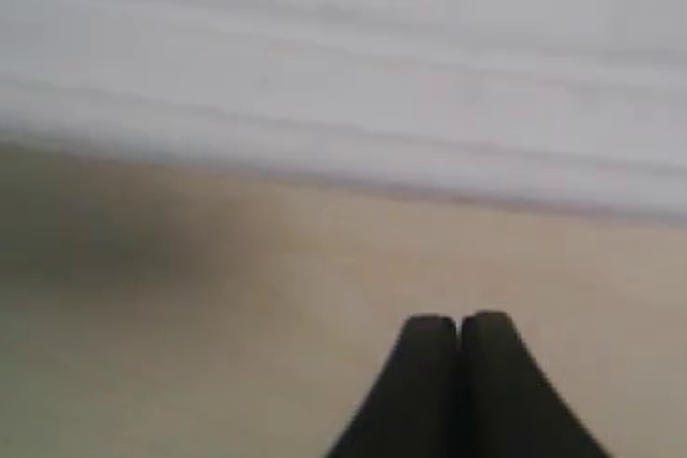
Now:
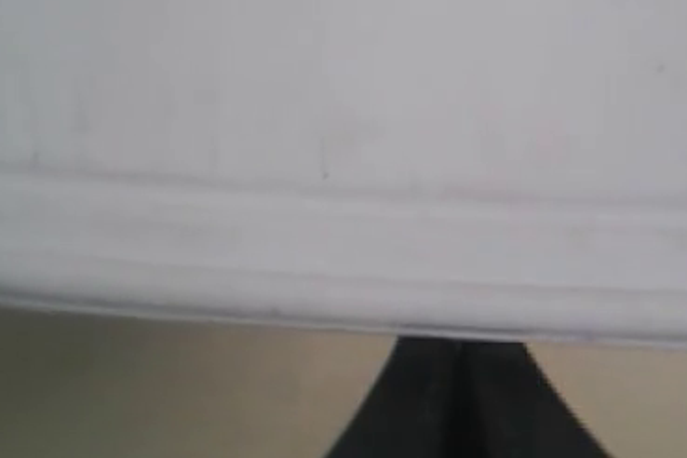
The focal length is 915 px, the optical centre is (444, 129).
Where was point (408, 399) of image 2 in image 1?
on the gripper
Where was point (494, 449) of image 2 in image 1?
on the gripper
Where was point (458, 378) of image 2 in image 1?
on the gripper
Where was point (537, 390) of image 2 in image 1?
on the gripper
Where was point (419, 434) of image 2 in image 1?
on the gripper
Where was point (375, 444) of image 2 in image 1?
on the gripper
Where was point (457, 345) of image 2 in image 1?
on the gripper
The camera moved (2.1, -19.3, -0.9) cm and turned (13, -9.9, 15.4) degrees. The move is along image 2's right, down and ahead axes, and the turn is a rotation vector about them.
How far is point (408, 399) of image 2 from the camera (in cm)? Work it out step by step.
In image 1: it moves with the camera, so can't triangulate
Estimated depth ~ 9.3 cm
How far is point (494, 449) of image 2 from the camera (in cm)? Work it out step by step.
In image 1: it moves with the camera, so can't triangulate
Estimated depth ~ 8.4 cm
